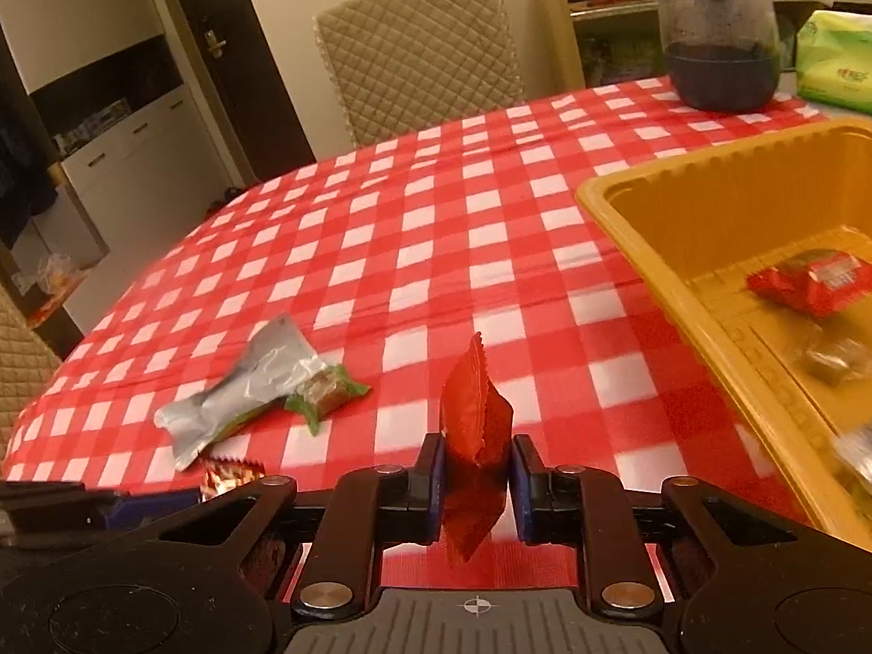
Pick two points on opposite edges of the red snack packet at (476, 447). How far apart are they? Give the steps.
Actual span ≈ 1.6 cm
Opposite edges: (445, 447), (509, 447)
Span in the image = 509 - 445 = 64 px
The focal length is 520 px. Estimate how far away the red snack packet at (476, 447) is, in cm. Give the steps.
Distance = focal length * actual span / span in the image = 520 * 1.6 / 64 = 13.0 cm
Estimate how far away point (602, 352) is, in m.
0.25
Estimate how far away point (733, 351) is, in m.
0.15
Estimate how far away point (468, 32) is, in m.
1.01
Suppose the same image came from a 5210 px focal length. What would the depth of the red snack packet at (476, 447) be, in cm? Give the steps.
Distance = focal length * actual span / span in the image = 5210 * 1.6 / 64 = 130.2 cm
